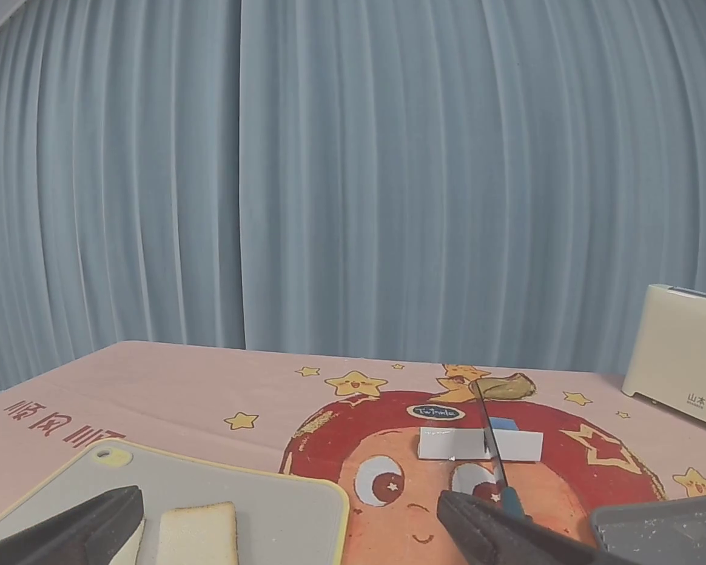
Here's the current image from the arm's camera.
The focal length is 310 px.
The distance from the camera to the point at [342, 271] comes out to 1.04 metres.
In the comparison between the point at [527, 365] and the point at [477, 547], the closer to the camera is the point at [477, 547].
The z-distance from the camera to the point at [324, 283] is 1.02 metres.
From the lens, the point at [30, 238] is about 1.17 metres away.
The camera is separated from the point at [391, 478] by 0.23 metres.
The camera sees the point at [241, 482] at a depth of 0.21 metres.
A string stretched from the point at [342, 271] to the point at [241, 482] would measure 0.86 metres.
